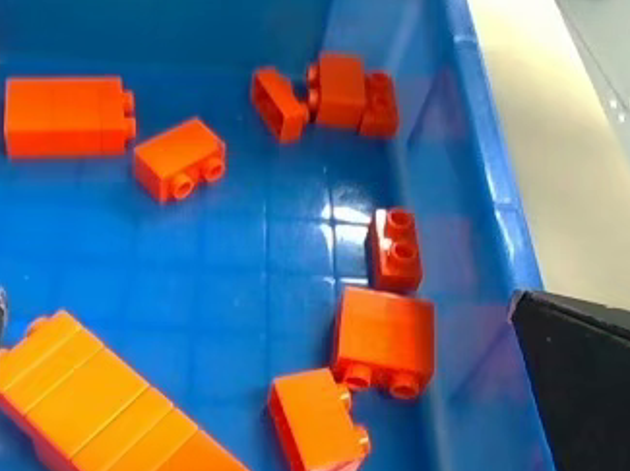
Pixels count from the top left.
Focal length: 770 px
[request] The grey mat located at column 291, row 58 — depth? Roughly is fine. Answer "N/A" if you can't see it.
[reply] N/A
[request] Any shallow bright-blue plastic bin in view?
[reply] yes
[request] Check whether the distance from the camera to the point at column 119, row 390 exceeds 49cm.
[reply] no
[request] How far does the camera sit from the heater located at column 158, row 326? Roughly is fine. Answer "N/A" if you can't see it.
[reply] N/A
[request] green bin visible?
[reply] no
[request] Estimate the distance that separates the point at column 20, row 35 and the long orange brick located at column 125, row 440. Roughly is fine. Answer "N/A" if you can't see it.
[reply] 19cm
